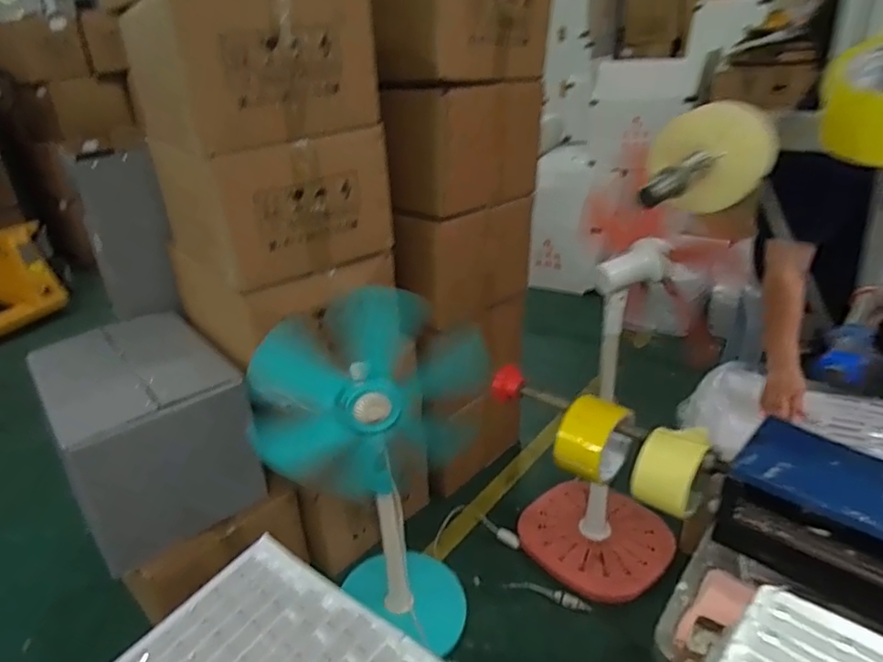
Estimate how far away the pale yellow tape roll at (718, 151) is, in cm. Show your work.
Endpoints: (647, 158), (777, 157)
Actual span ≈ 10.0 cm
Span in pixels = √((777 - 647)² + (158 - 157)²) = 130 px
Focal length ≈ 580 px
Distance from the camera = focal length × actual span / span in pixels = 580 × 10.0 / 130 = 44.6 cm
